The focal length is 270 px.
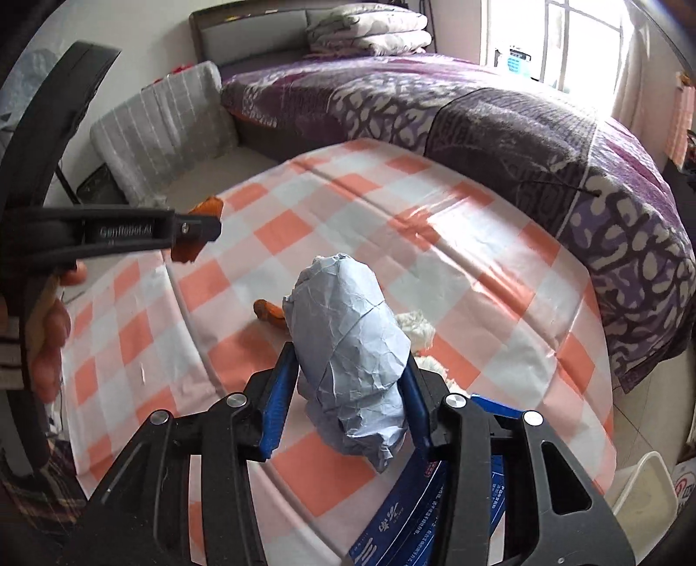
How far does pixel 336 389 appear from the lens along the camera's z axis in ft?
0.306

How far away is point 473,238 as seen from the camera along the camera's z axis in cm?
27.1

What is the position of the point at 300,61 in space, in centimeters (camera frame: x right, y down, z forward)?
(-28.7, -134.7, 118.8)

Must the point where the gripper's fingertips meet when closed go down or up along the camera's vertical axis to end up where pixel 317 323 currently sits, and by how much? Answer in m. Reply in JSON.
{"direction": "up", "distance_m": 0.022}

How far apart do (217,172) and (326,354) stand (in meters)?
1.222

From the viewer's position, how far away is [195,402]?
19.2 cm

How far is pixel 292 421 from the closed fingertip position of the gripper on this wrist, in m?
0.097

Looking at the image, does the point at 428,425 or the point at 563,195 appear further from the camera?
the point at 563,195

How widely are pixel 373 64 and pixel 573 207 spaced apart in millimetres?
974

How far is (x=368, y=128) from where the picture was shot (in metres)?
0.488

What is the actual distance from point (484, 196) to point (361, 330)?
0.327m

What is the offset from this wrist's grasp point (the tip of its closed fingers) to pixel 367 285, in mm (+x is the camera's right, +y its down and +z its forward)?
(7, -36, -20)

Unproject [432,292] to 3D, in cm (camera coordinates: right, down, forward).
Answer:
(7.6, 0.7, 23.7)

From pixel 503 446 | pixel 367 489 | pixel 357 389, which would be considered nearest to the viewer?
pixel 503 446

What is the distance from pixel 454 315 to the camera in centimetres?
22.0

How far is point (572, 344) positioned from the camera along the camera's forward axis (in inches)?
7.64

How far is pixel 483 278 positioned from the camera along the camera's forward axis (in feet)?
0.774

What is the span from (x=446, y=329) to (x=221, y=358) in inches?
7.86

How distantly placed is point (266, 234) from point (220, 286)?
0.085m

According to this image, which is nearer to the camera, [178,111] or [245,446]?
[245,446]

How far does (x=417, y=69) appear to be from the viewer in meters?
0.686

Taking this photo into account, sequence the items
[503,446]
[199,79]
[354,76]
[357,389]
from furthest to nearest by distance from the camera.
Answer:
1. [199,79]
2. [354,76]
3. [357,389]
4. [503,446]

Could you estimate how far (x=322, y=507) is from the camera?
140mm

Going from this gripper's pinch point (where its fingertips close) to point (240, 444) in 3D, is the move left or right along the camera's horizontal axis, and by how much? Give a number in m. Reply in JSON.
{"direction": "left", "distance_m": 0.031}

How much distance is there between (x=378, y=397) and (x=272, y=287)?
194mm

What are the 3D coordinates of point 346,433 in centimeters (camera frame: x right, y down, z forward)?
(-0.1, 5.6, 9.0)

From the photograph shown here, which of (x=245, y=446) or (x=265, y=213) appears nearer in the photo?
(x=245, y=446)
